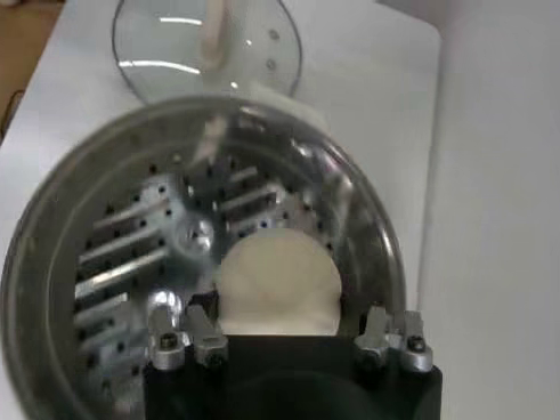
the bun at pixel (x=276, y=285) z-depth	22.0cm
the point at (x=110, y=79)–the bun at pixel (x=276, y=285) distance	44.0cm
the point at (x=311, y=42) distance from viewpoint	61.3cm
